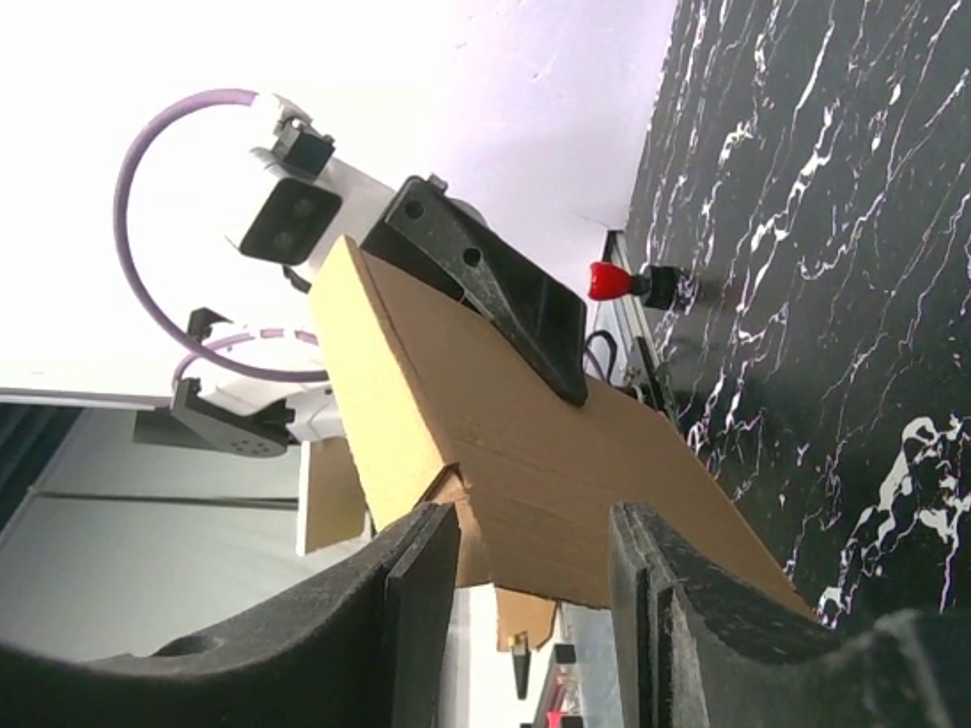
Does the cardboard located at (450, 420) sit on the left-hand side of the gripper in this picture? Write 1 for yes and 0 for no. 1
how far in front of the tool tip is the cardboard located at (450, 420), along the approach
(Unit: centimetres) 4 cm ahead.
